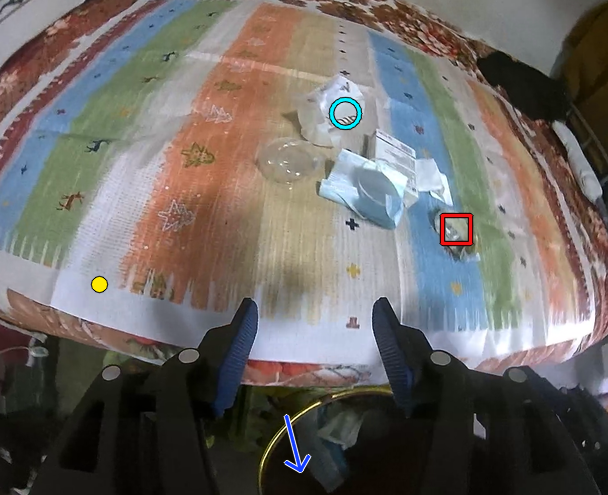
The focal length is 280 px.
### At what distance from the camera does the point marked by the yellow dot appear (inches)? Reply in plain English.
The camera is 8.3 inches from the point marked by the yellow dot.

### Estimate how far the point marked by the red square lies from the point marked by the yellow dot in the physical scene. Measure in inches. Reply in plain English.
Just about 16.5 inches.

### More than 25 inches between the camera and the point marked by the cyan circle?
nope

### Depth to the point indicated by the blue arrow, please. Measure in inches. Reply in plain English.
I'd estimate 14.5 inches.

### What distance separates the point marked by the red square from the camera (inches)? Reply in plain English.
Approximately 12.7 inches.

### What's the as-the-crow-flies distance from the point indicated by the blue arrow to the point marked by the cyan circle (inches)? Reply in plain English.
Somewhere around 22.8 inches.

